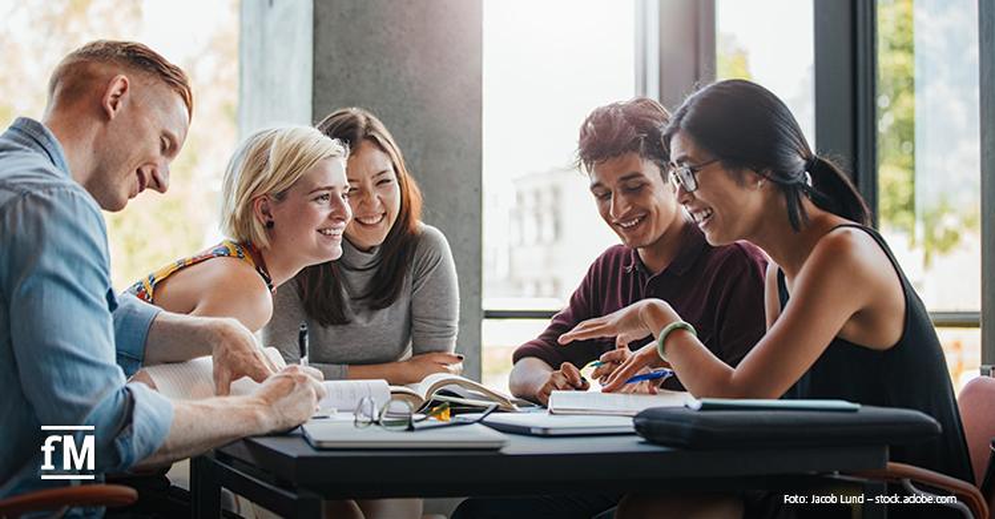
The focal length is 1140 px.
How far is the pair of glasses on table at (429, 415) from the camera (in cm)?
160.4
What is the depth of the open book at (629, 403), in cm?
203.5
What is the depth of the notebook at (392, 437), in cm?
140.0
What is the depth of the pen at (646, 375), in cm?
232.2
